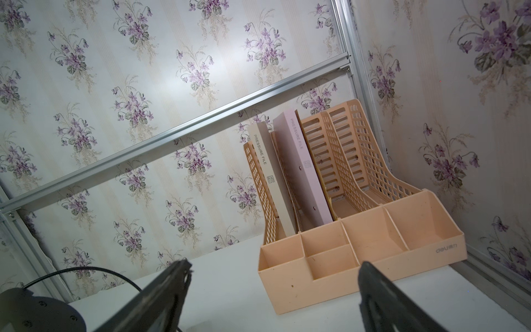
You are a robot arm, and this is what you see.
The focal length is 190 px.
How far left/right must the TCP travel to sit in line with the peach lattice file rack at (359, 244)? Report lengths in meters.
Right: 0.172 metres.

How far does the arm still need to advance before the fingertips are even with the peach lattice file rack at (359, 244)? Report lengths in meters.
0.192 metres.

